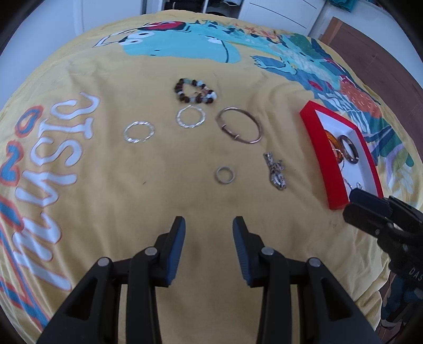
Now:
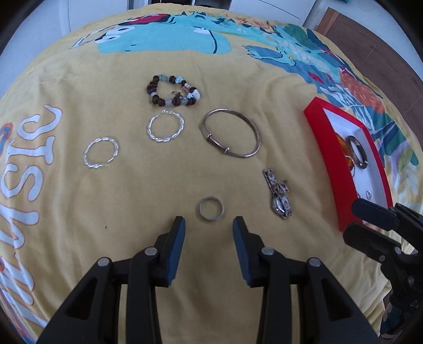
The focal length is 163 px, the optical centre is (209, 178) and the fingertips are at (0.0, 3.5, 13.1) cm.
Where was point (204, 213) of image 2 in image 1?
[220, 177]
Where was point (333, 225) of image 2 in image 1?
[322, 202]
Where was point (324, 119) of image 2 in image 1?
[315, 119]
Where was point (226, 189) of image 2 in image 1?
[236, 163]
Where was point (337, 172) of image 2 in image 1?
[326, 161]
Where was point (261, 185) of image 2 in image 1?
[262, 164]
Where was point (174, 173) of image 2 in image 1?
[198, 150]
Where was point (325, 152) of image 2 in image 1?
[316, 145]
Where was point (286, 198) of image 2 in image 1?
[282, 175]
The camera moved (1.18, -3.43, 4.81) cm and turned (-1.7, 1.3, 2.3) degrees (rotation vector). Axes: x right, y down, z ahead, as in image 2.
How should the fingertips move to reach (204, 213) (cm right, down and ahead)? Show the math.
Match in image 1: (220, 177)
Lens distortion: small
Corrected for the turn = (220, 177) rotated by (1.7, -1.3, -2.3) degrees = (216, 172)
Shift in y = 172 - 213 = -41 px
Pixels from centre = 172 - 178 = -6 px
Depth = (focal length * move down - pixels from centre * move ahead) / shift = (163 * (-3.43) - (-6) * 4.81) / (-41) = (-559.09 - (-28.86)) / (-41) = -530.23 / (-41) = 12.9 cm
Right of the camera = (x - centre x) * depth / focal length = (204 - 209) * 12.9 / 163 = -0.4 cm
Down from the camera = (y - centre y) * depth / focal length = (213 - 178) * 12.9 / 163 = 2.8 cm
Offset = (right, down, depth) - fingertips = (-0.4, 2.8, 12.9) - (0.0, 3.5, 13.1) = (-0.4, -0.7, -0.2) cm
Between the fingers? yes
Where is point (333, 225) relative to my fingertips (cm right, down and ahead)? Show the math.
Match in image 1: (322, 202)
Lens distortion: too large to triangulate
Estimated depth: about 15.1 cm
Right of the camera: about 15.3 cm
Down from the camera: about 5.8 cm
Offset = (right, down, depth) - fingertips = (15.3, 5.8, 15.1) - (0.0, 3.5, 13.1) = (15.3, 2.3, 2.0) cm
Between the fingers? no
